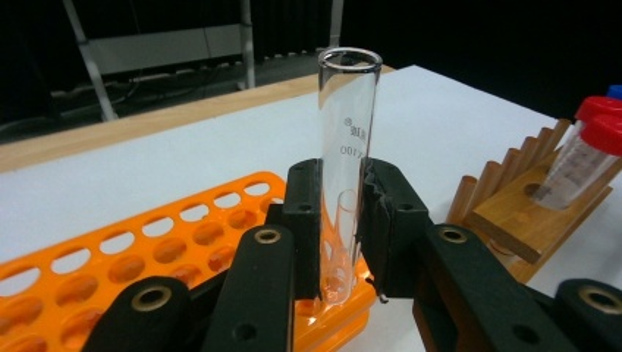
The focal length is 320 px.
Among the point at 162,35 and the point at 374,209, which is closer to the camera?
the point at 374,209

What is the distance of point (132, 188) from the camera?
0.29m

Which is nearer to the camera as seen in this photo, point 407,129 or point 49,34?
point 407,129

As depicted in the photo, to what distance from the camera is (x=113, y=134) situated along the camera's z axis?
0.39 m

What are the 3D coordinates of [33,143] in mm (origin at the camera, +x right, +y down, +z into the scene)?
(-323, -39, 366)

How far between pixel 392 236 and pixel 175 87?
211.0 cm

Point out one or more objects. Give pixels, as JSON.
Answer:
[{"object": "clear glass tube", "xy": [346, 147]}]

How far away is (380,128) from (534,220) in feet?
0.85

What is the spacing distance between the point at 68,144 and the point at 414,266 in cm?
42.7

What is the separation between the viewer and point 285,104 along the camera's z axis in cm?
44.0

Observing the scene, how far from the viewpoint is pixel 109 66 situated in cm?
144.5

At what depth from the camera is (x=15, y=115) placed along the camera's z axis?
4.594 ft

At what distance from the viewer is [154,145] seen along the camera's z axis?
1.123 feet

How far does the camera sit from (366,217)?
8.8cm

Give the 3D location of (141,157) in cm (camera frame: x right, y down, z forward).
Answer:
(-17.4, -2.0, 32.5)

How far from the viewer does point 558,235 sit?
0.503 ft

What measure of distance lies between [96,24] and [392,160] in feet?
5.94

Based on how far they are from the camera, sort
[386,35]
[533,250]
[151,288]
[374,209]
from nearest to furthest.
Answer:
[151,288] < [374,209] < [533,250] < [386,35]
